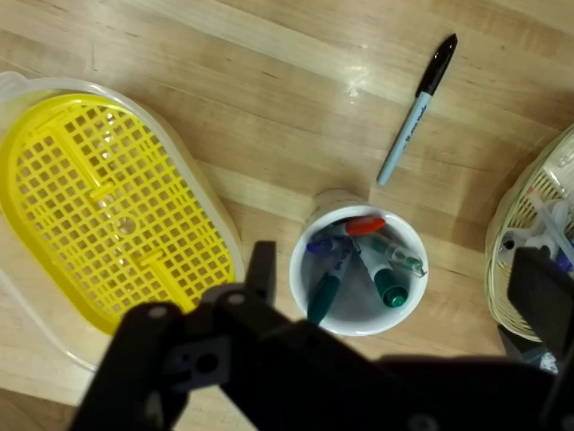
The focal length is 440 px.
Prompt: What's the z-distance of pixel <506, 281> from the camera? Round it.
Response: 39 cm

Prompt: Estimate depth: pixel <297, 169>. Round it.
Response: 40 cm

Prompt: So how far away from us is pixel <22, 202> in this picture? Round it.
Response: 40 cm

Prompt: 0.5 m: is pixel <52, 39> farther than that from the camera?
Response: No

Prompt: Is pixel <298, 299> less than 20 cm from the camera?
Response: No

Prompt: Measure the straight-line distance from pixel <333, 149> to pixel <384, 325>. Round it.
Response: 17 cm

